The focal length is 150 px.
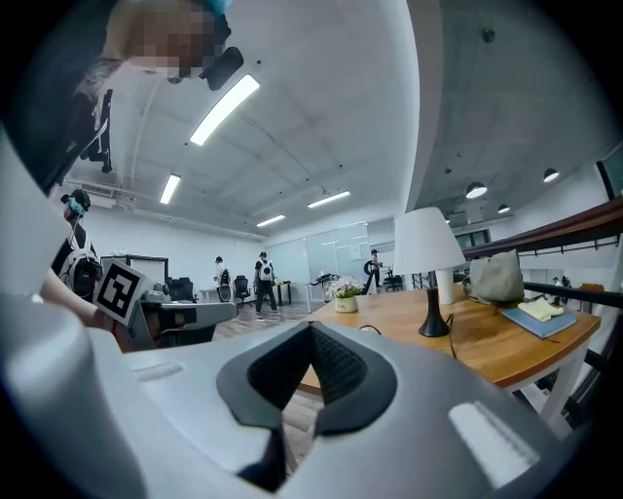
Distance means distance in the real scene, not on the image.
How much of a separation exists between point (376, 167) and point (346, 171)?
2.819ft

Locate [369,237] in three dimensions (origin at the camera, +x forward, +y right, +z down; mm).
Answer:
(4515, 1840, -401)

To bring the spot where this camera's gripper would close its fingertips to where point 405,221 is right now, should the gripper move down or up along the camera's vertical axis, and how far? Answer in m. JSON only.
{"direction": "up", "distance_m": 0.132}

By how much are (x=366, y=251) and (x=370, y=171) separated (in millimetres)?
2370

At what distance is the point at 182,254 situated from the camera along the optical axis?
145.57 inches

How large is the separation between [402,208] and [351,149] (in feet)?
6.514

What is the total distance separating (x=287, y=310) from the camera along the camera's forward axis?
393.0 centimetres

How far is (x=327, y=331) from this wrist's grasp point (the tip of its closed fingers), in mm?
23

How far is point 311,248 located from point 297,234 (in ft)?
2.699

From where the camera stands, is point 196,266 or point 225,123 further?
point 196,266

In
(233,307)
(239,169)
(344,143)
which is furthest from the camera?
(239,169)

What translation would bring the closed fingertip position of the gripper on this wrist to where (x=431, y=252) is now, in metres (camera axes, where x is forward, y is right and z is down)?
(0.189, 0.293, -0.046)

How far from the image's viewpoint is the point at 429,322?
0.341m

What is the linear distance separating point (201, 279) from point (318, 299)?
12.297 ft

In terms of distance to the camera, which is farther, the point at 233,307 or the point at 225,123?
the point at 225,123

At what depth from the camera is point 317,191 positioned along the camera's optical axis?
452.9 cm

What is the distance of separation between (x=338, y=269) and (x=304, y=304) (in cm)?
153.5

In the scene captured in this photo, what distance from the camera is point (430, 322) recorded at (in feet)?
1.110

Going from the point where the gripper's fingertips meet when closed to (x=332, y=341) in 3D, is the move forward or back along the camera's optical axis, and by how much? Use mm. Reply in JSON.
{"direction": "back", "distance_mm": 25}

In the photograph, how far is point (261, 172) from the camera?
349.1 centimetres

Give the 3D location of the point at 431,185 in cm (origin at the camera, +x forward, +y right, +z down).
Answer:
(342.2, 352.4, -188.9)

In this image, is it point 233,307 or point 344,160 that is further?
point 344,160

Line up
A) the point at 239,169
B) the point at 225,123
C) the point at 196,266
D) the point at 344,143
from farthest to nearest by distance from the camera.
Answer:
the point at 196,266 → the point at 239,169 → the point at 344,143 → the point at 225,123

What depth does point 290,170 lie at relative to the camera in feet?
11.796

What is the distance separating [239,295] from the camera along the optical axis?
4.820 meters

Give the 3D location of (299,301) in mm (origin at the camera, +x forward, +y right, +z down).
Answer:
(4921, -433, 1792)

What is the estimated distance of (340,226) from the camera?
184.83 inches
